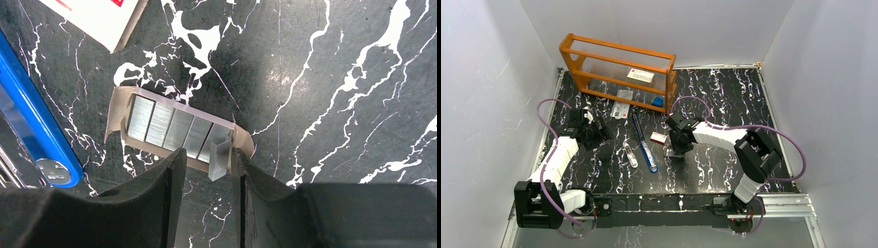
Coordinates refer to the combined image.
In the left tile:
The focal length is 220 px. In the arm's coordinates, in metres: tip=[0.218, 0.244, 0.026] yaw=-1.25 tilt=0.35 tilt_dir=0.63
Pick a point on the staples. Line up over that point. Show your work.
Staples: pixel (170, 126)
Spot straight below the gripper: (208, 146)
Error right in the picture ≈ -0.024 m
Error up in the picture ≈ 0.015 m
Picture right, in the arm's axes = (cos(yaw), sin(yaw)) = (cos(-1.25), sin(-1.25)) = (0.315, -0.949)
Picture up, in the arm's axes = (-sin(yaw), cos(yaw)) = (0.949, 0.315)
Move = error right × picture right + error up × picture up = -0.024 × (0.315, -0.949) + 0.015 × (0.949, 0.315) = (0.007, 0.028) m
Goal = tip + move = (0.218, 0.244) + (0.007, 0.028) = (0.225, 0.272) m
Distance to move = √(0.007² + 0.028²) = 0.029 m
Lined up to begin with (within 0.02 m)? 0.029 ≥ 0.02, so no
